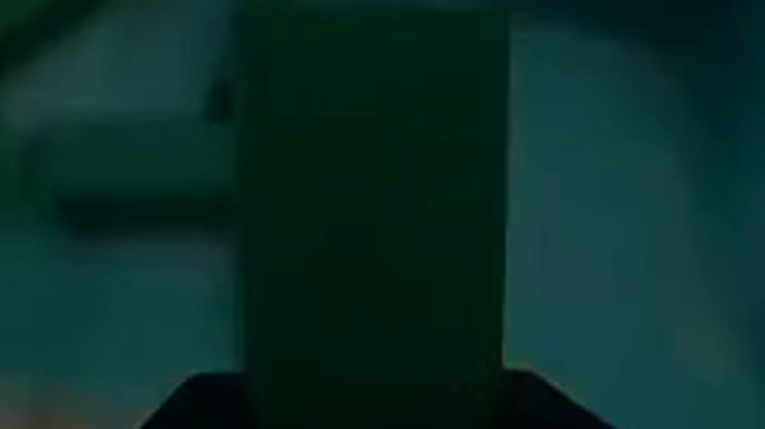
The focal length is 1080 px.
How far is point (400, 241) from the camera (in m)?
0.09
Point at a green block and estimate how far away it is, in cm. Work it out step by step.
Pixel: (374, 81)
Edge pixels: (254, 399), (497, 399)
Apparent span = 497 - 254 = 243 px
Real span ≈ 2.1 cm
Distance from the camera = focal length * real span / apparent span = 1080 * 2.1 / 243 = 9.3 cm
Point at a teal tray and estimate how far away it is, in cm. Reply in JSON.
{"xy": [706, 284], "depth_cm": 30.2}
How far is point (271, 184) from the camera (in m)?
0.09
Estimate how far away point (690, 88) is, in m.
0.34
